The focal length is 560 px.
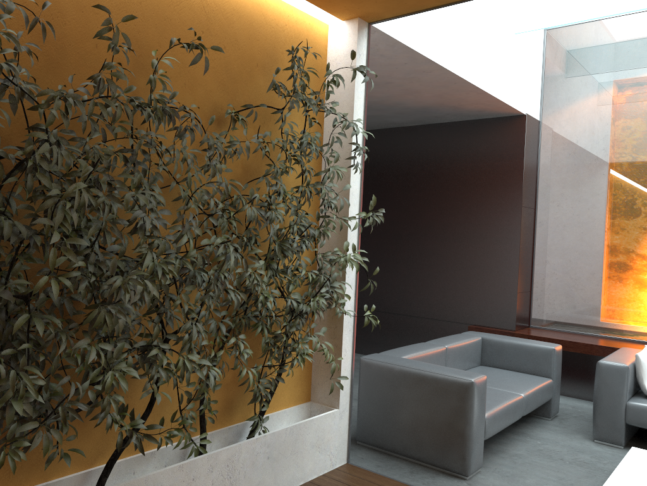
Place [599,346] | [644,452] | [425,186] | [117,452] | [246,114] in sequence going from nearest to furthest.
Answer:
[117,452] → [246,114] → [644,452] → [599,346] → [425,186]

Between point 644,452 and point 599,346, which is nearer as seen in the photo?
point 644,452

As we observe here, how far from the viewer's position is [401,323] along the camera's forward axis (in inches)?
280

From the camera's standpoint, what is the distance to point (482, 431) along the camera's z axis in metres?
3.75

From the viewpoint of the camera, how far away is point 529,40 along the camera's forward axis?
6199mm

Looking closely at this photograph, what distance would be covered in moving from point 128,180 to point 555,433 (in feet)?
13.0

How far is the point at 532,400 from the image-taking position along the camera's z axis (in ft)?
14.8

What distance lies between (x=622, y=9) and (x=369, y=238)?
3.76 m

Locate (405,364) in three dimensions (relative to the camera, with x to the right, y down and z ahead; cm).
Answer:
(58, 86, 400)

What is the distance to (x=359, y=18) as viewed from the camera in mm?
3717

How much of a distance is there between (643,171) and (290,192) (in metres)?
4.24

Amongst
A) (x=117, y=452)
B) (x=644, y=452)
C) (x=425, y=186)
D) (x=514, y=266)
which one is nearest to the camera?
(x=117, y=452)

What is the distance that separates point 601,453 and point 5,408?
13.3 feet

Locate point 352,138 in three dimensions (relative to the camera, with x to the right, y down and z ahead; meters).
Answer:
(0.19, -0.69, 3.72)

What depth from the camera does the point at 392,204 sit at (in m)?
7.24

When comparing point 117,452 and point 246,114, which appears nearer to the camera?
point 117,452

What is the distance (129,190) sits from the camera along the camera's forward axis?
8.17 feet

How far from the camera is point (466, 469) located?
3.65m

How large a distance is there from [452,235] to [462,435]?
3.39m

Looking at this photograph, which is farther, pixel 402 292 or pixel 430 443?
pixel 402 292

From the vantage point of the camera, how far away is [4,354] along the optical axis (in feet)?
6.16

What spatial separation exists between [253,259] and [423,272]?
455 cm

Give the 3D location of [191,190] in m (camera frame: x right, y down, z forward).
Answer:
(-0.67, -0.26, 2.83)
